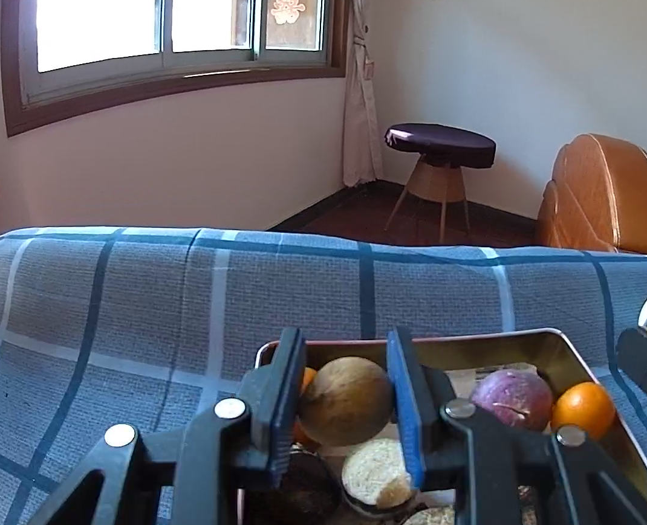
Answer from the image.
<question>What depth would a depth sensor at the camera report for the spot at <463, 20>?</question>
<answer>70.1 inches</answer>
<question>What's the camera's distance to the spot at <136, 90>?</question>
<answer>39.7 inches</answer>
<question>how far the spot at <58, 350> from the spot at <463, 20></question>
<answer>95.5 inches</answer>
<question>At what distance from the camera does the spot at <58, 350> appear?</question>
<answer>8.9 inches</answer>
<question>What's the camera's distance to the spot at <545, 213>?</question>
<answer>68.7 inches</answer>
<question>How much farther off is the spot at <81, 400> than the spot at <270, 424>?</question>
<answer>4.9 inches</answer>
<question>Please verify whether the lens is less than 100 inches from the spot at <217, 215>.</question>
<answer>yes</answer>
